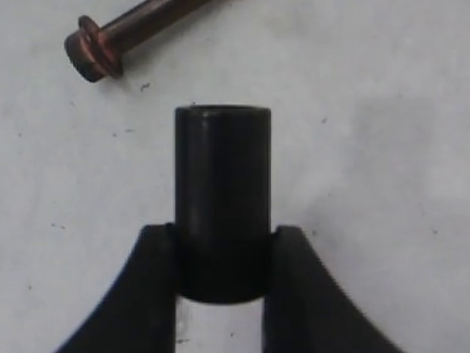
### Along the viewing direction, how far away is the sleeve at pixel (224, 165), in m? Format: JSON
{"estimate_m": 0.113}

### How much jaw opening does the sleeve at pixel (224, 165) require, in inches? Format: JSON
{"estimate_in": 0.7}

